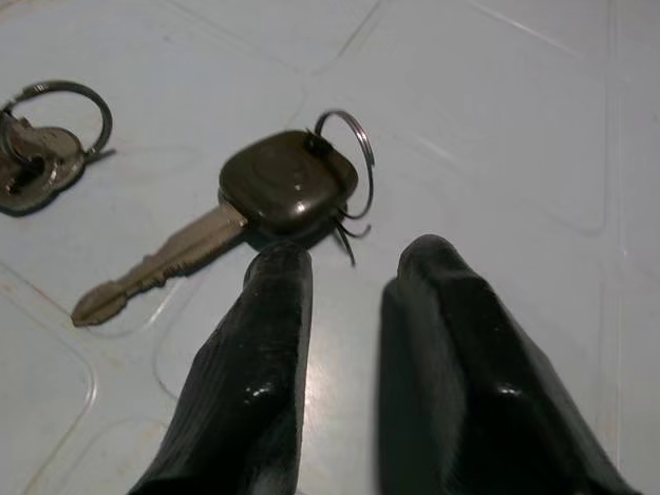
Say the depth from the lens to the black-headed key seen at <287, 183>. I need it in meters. Approximately 0.112 meters
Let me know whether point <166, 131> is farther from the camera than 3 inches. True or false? True
